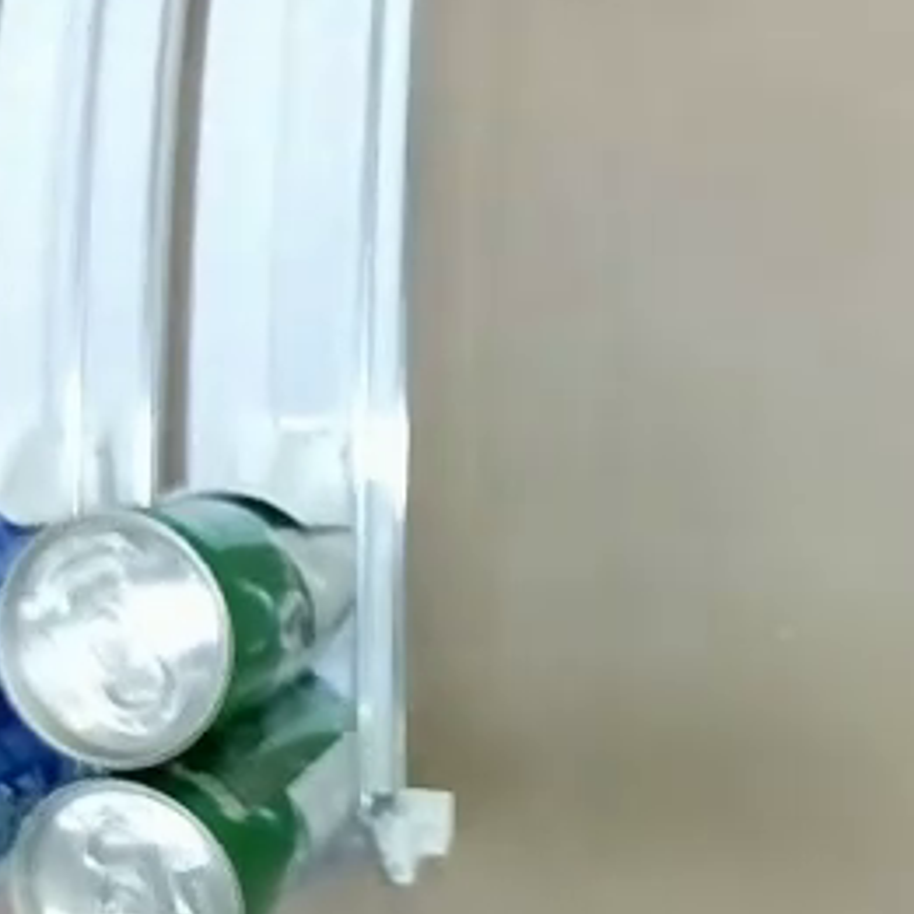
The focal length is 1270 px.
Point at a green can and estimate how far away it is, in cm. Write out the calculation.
Pixel: (145, 625)
Edge pixels: (155, 507), (201, 737)
Span in the image = sqrt((201 - 155)**2 + (737 - 507)**2) = 235 px
True span ~ 4.6 cm
Depth = focal length * true span / span in the image = 1270 * 4.6 / 235 = 24.9 cm
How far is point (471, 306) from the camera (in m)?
0.36
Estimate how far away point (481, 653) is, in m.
0.38
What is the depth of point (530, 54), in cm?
35.3
